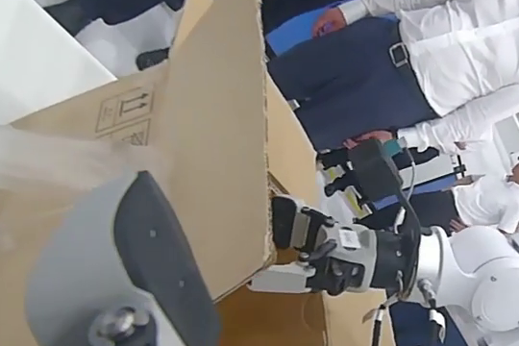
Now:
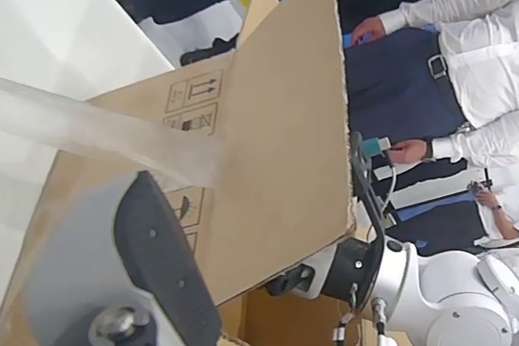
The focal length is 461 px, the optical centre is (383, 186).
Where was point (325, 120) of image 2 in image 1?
[251, 141]
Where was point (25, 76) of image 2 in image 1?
out of view
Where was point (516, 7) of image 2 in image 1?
out of view
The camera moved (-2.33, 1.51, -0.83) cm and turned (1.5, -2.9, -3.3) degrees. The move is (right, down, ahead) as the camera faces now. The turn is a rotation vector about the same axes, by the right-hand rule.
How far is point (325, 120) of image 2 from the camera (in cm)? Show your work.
Match in image 1: (251, 141)
Lens distortion: small
Corrected for the turn = (251, 141) rotated by (-1.5, 2.9, 3.3) degrees = (279, 147)
Parallax in x = 279 - 325 = -46 px
Pixels from centre = 279 - 383 = -104 px
Depth = (focal length × move right - pixels from centre × move ahead) / parallax = (461 × (-2.33) - (-104) × (-0.83)) / (-46) = (-1074.13 - 86.32) / (-46) = -1160.45 / (-46) = 25.2 cm
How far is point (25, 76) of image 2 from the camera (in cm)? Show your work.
Match in image 1: out of view, so can't triangulate
Depth ≈ 36.3 cm
